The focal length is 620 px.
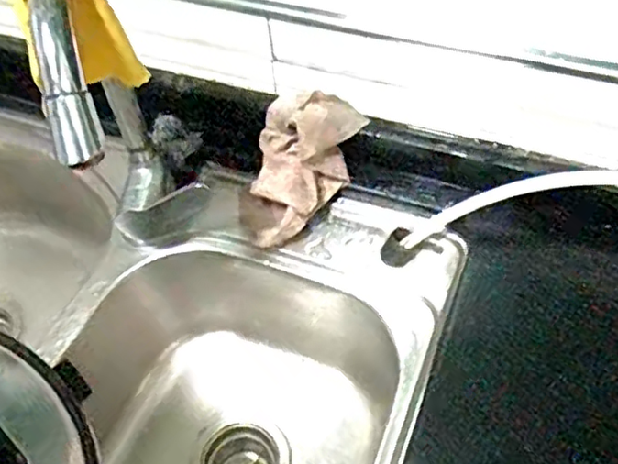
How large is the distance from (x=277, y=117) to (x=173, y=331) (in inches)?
11.88

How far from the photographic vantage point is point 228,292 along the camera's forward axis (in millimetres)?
765

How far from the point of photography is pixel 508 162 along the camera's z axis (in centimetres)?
58.1

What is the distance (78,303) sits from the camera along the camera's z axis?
1.994 feet

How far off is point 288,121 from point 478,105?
0.615ft

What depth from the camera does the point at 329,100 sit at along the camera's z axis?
0.620 metres

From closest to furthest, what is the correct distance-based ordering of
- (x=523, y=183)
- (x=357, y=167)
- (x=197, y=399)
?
(x=523, y=183) < (x=357, y=167) < (x=197, y=399)

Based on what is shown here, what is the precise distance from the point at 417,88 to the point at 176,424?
46.2 centimetres

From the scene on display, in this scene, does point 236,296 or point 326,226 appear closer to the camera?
point 326,226

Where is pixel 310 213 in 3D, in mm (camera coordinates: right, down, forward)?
(1, -19, 611)

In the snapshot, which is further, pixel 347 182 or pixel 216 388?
pixel 216 388

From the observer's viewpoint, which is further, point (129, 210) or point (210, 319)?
point (210, 319)

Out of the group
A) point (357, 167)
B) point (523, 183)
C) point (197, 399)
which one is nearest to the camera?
point (523, 183)

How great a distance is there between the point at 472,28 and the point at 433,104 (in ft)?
0.259

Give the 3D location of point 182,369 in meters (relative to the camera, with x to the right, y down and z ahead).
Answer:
(-0.149, 0.161, 0.723)

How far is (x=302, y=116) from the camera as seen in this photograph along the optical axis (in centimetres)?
61.1

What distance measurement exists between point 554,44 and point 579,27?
24mm

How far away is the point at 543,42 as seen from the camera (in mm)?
564

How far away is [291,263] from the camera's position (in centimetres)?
62.8

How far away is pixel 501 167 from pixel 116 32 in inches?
14.19

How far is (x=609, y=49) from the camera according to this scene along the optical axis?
531 mm

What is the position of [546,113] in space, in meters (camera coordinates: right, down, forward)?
(0.225, -0.112, 0.583)

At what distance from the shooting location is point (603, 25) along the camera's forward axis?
0.536 meters
